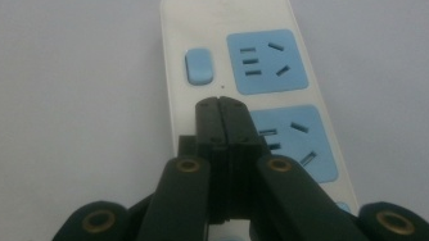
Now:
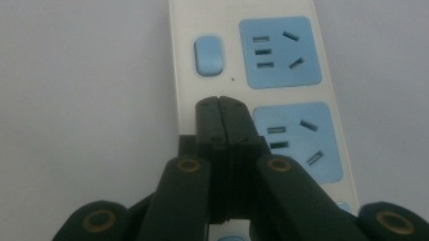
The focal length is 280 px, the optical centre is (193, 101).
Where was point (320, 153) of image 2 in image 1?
[313, 153]
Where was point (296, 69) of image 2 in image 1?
[282, 76]
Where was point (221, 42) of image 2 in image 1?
[210, 54]
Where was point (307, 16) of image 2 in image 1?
[290, 28]
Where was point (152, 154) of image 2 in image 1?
[148, 168]
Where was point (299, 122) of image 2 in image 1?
[290, 124]
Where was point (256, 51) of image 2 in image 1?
[243, 61]
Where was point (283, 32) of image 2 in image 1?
[268, 44]
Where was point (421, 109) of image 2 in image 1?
[414, 115]
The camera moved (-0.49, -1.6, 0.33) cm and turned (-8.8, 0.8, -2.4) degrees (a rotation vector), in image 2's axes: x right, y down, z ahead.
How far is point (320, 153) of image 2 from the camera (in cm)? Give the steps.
Same point in image 1: (313, 153)
Lens distortion: small
With the camera's turn undone = (313, 153) rotated by (8.8, -0.8, 2.4) degrees = (305, 114)
Shift in y = 114 - 153 = -39 px
Pixels from centre = 114 - 101 = 13 px
Depth = (focal length * move down - pixels from centre * move ahead) / shift = (280 * (-1.6) - 13 * 0.33) / (-39) = (-448 - 4.29) / (-39) = -452.29 / (-39) = 11.6 cm
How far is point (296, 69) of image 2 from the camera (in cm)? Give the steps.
Same point in image 1: (282, 76)
Lens distortion: small
With the camera's turn undone = (282, 76) rotated by (8.8, -0.8, 2.4) degrees = (282, 36)
Shift in y = 36 - 69 = -33 px
Pixels from centre = 36 - 101 = -65 px
Depth = (focal length * move down - pixels from centre * move ahead) / shift = (280 * (-1.6) - (-65) * 0.33) / (-33) = (-448 - (-21.45)) / (-33) = -426.55 / (-33) = 12.9 cm
